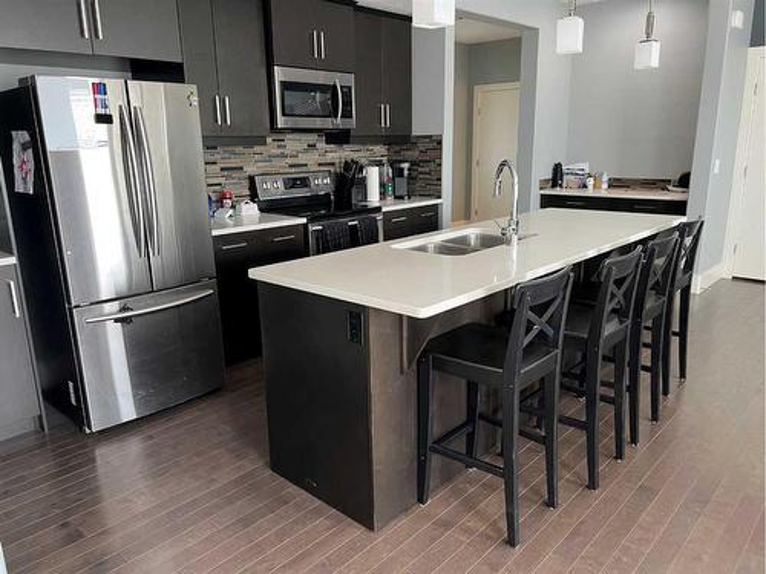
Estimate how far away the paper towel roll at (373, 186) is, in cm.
494.9
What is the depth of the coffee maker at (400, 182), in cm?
523.8
